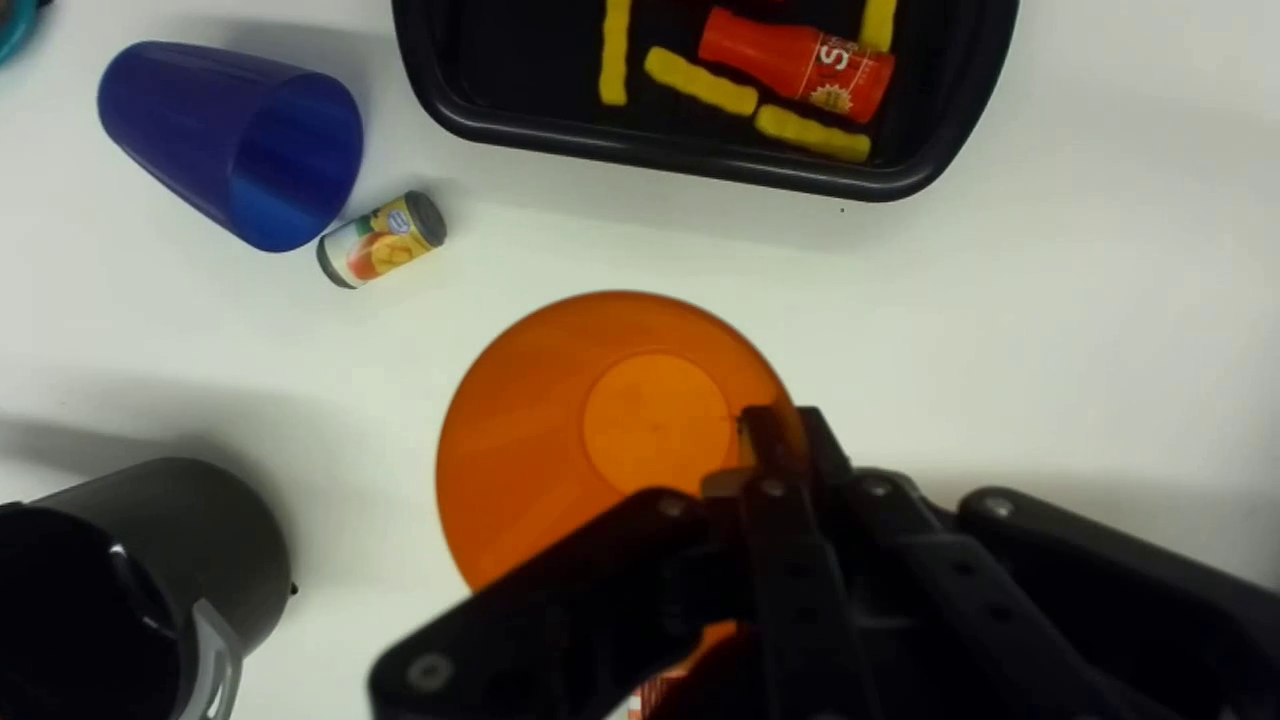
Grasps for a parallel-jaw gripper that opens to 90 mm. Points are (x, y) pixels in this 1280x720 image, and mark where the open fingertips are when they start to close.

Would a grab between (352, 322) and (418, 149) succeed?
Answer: Yes

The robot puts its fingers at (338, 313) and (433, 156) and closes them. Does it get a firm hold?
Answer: Yes

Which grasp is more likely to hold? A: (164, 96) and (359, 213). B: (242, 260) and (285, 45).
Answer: B

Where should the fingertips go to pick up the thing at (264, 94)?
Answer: [[210, 239], [250, 26]]

